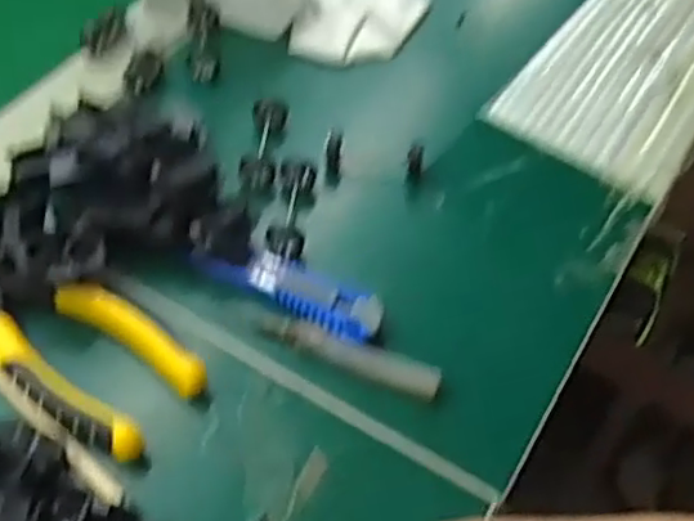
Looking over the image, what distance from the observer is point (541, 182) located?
1.466 ft

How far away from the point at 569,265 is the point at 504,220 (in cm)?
4.2

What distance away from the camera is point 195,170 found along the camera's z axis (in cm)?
40.2

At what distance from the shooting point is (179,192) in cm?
39.2

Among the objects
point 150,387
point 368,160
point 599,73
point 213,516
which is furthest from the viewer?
point 368,160

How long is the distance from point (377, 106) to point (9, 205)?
0.635 metres

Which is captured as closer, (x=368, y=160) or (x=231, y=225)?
(x=231, y=225)

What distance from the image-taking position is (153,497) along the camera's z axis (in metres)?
0.338

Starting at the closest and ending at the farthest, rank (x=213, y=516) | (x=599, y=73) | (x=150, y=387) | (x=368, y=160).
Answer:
(x=213, y=516) → (x=150, y=387) → (x=599, y=73) → (x=368, y=160)

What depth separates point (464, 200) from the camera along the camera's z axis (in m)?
0.444

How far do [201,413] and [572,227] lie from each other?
21.2 centimetres

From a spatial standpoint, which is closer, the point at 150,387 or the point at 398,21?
the point at 150,387

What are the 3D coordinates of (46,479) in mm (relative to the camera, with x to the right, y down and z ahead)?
(-118, 86, 323)

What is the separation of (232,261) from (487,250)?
0.430 feet

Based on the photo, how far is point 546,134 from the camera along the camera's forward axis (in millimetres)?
469

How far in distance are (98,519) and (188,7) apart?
0.320 meters

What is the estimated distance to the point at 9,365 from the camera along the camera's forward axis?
0.353 meters

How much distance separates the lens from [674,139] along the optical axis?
0.471 meters

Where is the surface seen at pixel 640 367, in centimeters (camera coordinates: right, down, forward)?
(23.0, 8.4, 64.1)

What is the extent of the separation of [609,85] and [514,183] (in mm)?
103

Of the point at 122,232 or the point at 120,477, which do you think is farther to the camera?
the point at 122,232

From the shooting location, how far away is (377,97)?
967 mm

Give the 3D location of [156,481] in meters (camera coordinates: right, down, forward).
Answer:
(-0.080, 0.093, 0.343)
